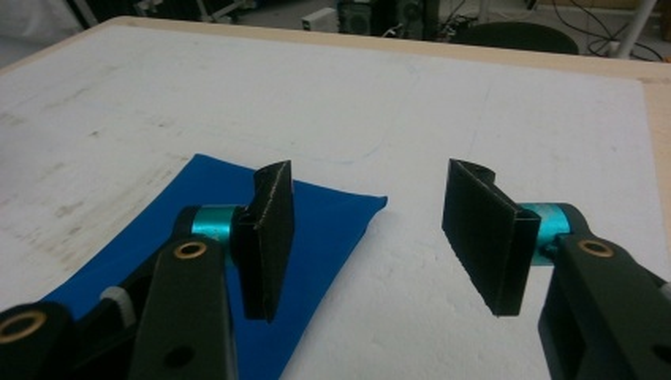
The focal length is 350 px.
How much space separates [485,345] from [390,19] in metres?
1.701

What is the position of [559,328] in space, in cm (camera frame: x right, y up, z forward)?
(4.7, -2.9, 7.2)

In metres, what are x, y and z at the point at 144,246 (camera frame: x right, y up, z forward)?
(-0.135, -0.040, 0.244)

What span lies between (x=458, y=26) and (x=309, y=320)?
6.543 feet

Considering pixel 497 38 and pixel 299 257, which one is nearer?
pixel 299 257

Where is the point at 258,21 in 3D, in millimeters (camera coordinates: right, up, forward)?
(-516, 1138, 2320)

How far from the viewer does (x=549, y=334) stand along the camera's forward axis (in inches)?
2.93

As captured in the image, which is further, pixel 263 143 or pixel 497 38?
pixel 497 38

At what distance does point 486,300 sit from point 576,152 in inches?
9.25

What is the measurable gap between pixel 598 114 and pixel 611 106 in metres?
0.018

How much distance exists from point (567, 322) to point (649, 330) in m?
0.019

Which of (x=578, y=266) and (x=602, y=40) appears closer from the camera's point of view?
(x=578, y=266)

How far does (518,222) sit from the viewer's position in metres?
0.075

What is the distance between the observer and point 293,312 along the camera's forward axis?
0.193 meters

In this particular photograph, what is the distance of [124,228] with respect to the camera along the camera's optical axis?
0.858ft

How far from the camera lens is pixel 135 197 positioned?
0.936 ft

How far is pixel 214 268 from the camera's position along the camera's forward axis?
0.066 meters

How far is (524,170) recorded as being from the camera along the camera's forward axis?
0.842ft

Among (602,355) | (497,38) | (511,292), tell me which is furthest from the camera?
(497,38)

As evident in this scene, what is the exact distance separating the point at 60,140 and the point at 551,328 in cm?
45.6

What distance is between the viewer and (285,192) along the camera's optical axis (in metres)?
0.111

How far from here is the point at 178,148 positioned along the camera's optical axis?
12.91 inches

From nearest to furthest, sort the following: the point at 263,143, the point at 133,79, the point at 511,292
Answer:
the point at 511,292, the point at 263,143, the point at 133,79
